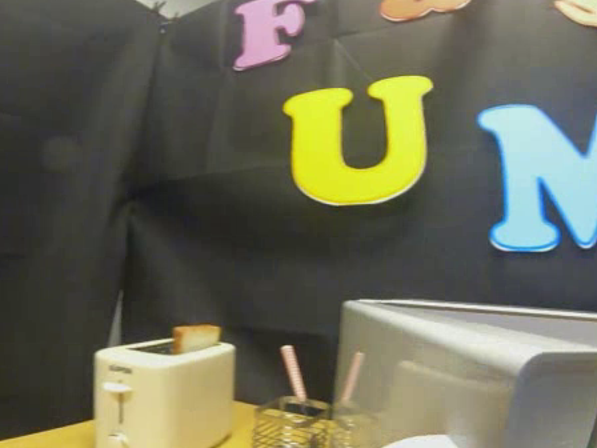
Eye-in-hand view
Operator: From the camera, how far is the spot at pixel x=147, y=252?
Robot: 100.9 cm
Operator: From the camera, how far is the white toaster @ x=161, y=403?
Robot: 44.4 cm
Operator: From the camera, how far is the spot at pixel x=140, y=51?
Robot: 119.9 cm
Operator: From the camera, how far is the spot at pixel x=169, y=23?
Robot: 129.9 cm
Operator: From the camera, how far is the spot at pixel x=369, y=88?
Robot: 85.6 cm
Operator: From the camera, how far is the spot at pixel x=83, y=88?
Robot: 100.4 cm
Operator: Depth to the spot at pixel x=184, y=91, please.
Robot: 112.1 cm
